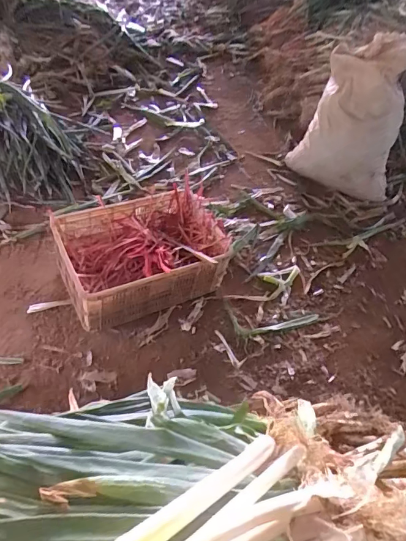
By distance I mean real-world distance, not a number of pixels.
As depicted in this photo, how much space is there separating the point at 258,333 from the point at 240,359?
5.54 inches

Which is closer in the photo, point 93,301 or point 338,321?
point 93,301

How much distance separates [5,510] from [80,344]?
108.1 centimetres

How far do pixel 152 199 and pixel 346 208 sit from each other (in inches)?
38.96

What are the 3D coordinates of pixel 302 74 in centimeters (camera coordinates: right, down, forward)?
(58.3, -115.4, 244.6)

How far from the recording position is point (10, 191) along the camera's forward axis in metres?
1.840

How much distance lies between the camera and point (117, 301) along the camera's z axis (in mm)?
1460

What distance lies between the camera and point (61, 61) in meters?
2.351

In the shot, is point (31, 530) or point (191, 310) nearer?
point (31, 530)

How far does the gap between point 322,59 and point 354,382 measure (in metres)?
1.832

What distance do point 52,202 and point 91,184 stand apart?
0.629 ft

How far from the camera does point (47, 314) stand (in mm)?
1516

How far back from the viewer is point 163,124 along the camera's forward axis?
2360mm

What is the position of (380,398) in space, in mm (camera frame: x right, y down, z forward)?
(642, 462, 1547)

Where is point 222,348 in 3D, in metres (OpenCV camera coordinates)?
(0.072, 0.290, 1.562)

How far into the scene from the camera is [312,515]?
0.501 m

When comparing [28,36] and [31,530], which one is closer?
[31,530]

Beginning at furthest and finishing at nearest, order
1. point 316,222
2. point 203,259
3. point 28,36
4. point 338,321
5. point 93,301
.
point 28,36 > point 316,222 > point 338,321 > point 203,259 > point 93,301

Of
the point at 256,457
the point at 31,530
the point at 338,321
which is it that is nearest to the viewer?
the point at 31,530

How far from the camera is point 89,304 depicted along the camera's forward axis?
4.499 ft

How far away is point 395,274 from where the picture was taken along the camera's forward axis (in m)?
1.849

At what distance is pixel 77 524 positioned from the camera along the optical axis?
474mm

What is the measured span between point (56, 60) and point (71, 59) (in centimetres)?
9.3
